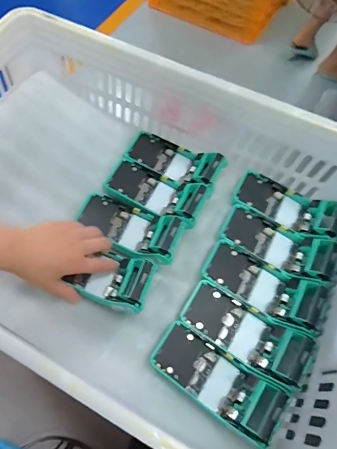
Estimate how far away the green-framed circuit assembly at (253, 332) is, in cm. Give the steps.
Edges: (186, 304), (311, 363)
True size ≈ 19.0 cm
Size in pixels = √((311 − 186)² + (363 − 304)²) = 138 px
Focal length ≈ 340 px
Depth = focal length × true size / size in pixels = 340 × 19.0 / 138 = 46.8 cm
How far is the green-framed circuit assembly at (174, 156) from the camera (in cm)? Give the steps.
Edges: (127, 149), (217, 174)
True size ≈ 16.6 cm
Size in pixels = √((217 − 127)² + (174 − 149)²) = 93 px
Depth = focal length × true size / size in pixels = 340 × 16.6 / 93 = 60.7 cm
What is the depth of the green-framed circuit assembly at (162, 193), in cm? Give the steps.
Edges: (110, 176), (202, 206)
True size ≈ 16.5 cm
Size in pixels = √((202 − 110)² + (206 − 176)²) = 97 px
Depth = focal length × true size / size in pixels = 340 × 16.5 / 97 = 57.8 cm
